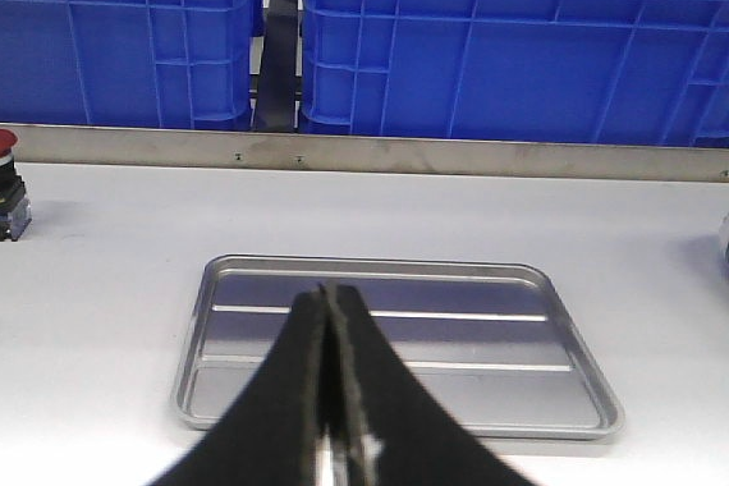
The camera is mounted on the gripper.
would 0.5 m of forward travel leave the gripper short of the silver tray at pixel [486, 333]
No
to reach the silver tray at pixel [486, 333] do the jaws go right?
Yes
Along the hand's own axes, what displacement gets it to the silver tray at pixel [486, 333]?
0.102 m right, 0.166 m down, 0.236 m forward
